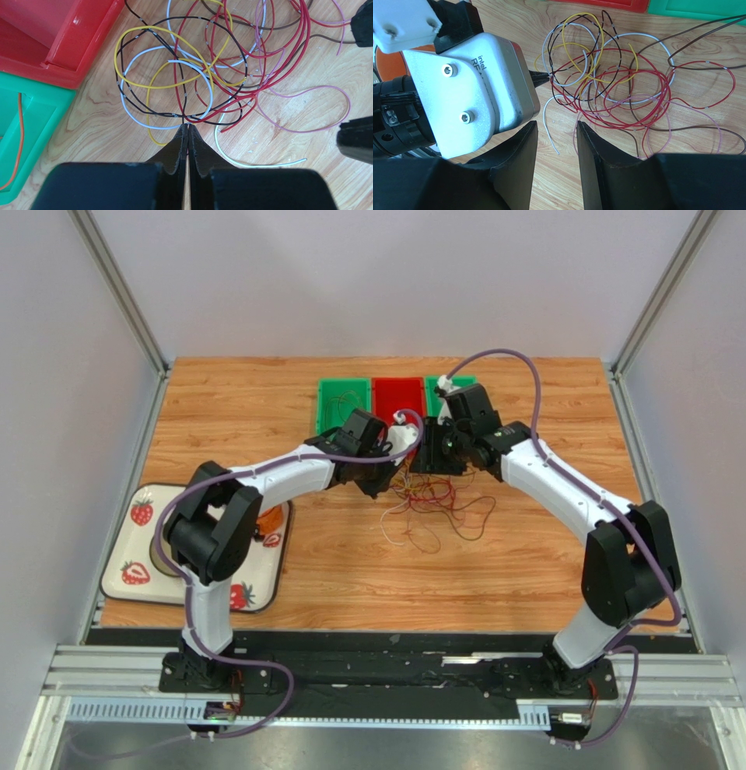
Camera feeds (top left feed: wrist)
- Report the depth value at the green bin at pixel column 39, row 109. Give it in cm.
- 14.2 centimeters
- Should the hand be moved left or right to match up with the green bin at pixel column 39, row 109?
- left
